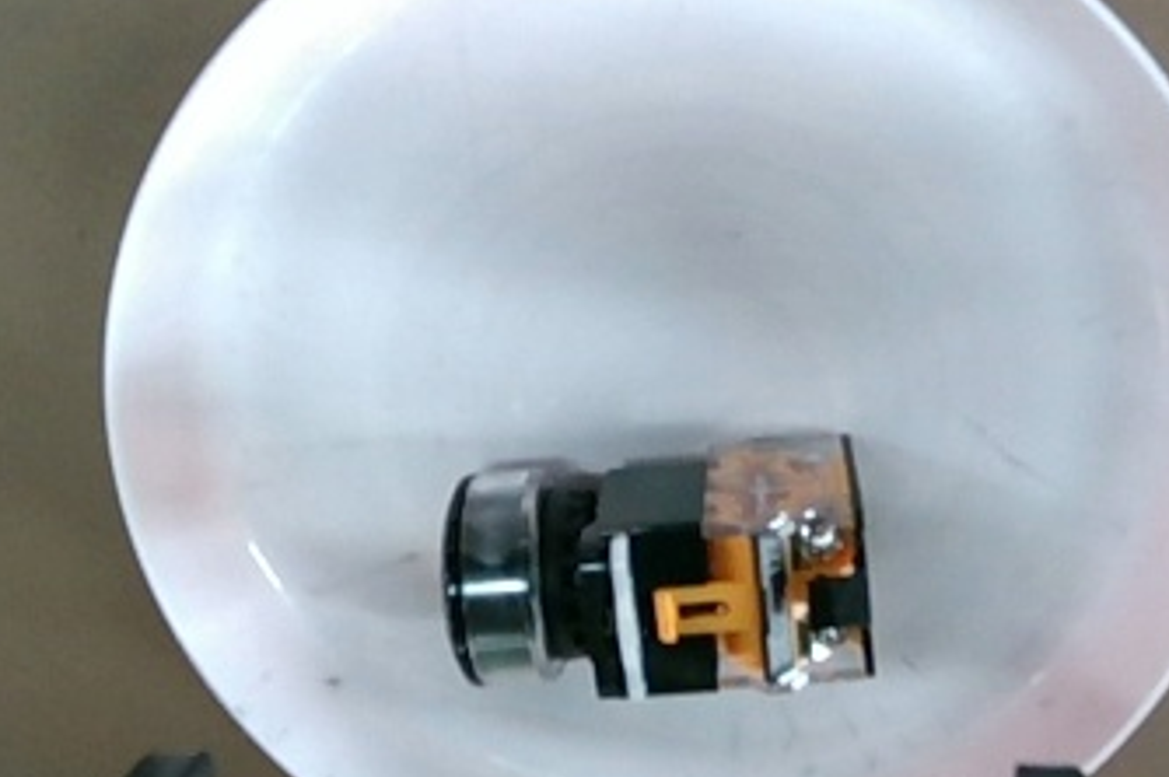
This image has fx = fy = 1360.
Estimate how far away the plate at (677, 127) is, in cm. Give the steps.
Actual size ~ 18.4 cm
Edge pixels: (233, 713), (1135, 44)
Apparent size = sqrt((1135 - 233)**2 + (713 - 44)**2) = 1123 px
Distance = focal length * actual size / apparent size = 1360 * 18.4 / 1123 = 22.3 cm
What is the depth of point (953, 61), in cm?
21.4
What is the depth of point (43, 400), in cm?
23.6
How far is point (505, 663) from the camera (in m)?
0.211
